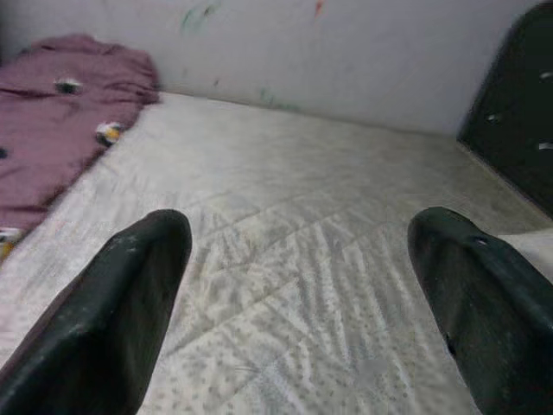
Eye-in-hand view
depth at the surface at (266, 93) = 1382 millimeters
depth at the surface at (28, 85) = 1023 millimeters
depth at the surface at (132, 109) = 1089 millimeters
